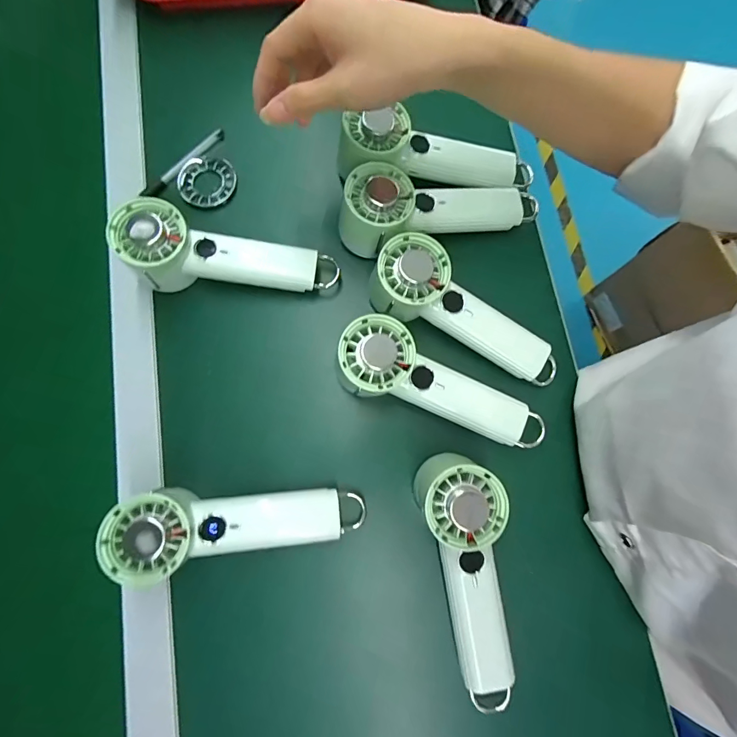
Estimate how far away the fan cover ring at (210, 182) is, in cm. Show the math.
Opposite edges: (175, 182), (237, 182)
Physical size ≈ 6.5 cm
Size in pixels = 237 − 175 = 62 px
Focal length ≈ 400 px
Depth = focal length × physical size ÷ size in pixels = 400 × 6.5 ÷ 62 = 41.9 cm
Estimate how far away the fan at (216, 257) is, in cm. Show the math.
Opposite edges: (113, 213), (334, 286)
Physical size ≈ 22.3 cm
Size in pixels = √((334 − 113)² + (286 − 213)²) = 233 px
Depth = focal length × physical size ÷ size in pixels = 400 × 22.3 ÷ 233 = 38.3 cm
